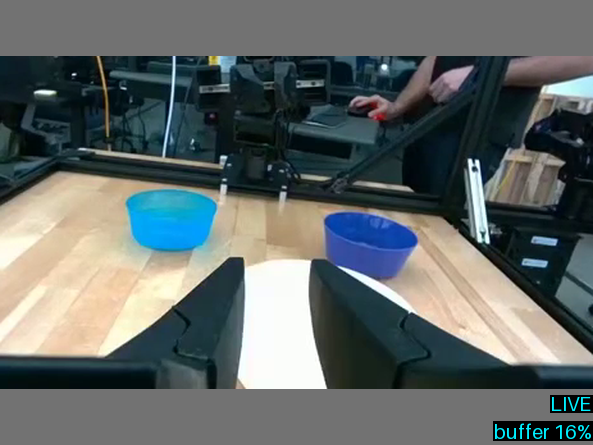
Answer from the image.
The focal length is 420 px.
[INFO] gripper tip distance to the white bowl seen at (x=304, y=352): 27.0 centimetres
